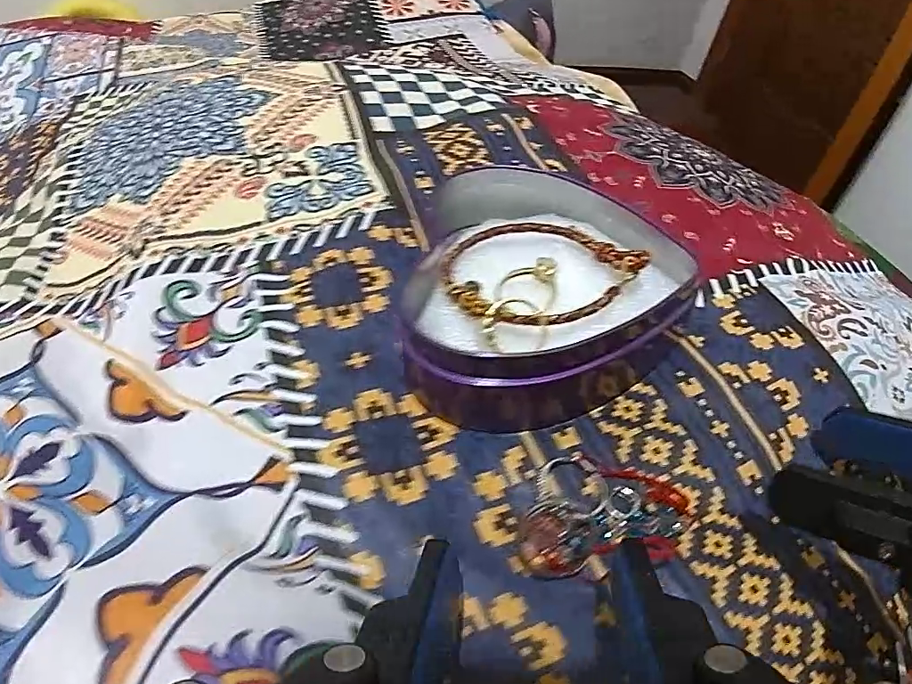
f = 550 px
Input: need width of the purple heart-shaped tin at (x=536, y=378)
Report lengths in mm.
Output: 84 millimeters, roughly.
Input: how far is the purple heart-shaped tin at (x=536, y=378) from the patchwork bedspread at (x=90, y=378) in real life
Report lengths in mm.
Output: Somewhere around 155 millimeters.
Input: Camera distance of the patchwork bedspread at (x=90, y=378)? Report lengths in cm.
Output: 14.2 centimeters.
